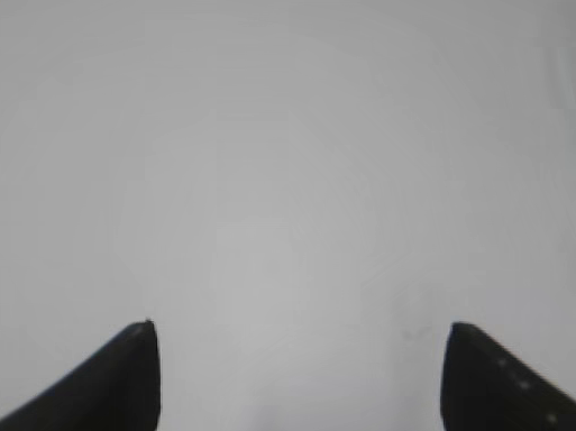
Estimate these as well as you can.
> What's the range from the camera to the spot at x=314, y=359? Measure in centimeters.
32.6cm
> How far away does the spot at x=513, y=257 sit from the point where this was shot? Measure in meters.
0.346m
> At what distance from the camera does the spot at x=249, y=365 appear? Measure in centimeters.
32.5cm
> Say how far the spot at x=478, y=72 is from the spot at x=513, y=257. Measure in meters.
0.137m
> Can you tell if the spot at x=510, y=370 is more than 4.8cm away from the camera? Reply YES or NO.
YES
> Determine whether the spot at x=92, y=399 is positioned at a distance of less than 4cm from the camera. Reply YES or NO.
NO
